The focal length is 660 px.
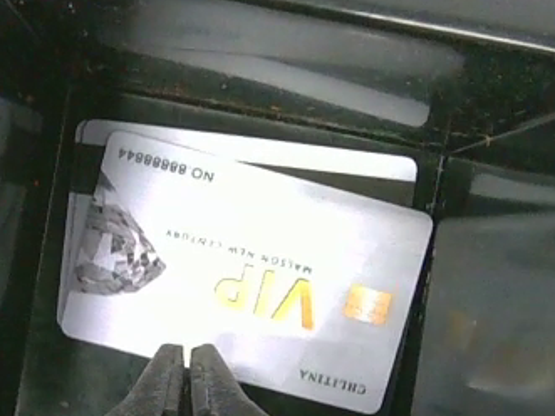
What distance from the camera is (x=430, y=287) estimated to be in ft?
0.597

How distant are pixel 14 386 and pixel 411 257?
112 mm

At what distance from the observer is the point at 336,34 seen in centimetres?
12.5

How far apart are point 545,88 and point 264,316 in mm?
84

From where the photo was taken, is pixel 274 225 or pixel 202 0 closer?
pixel 202 0

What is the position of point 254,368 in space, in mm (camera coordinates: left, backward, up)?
(6, -172, -42)

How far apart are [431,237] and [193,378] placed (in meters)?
0.087

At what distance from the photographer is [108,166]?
172 millimetres

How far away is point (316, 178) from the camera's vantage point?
181 mm

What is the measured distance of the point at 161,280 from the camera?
172mm

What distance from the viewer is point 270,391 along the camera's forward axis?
6.80 inches

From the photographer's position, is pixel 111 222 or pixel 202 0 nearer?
pixel 202 0

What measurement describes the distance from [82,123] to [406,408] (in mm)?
115

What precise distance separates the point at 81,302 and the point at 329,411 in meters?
0.073

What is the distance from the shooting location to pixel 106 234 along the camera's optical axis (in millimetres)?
171

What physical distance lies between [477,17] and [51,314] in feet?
0.393

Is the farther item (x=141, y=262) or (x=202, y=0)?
(x=141, y=262)

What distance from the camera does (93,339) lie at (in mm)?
169

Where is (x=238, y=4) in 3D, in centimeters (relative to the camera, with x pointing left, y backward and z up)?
(0.7, -11.7, 3.5)

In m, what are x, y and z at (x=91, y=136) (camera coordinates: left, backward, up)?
(0.049, -0.173, 0.019)

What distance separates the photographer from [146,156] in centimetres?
17.4
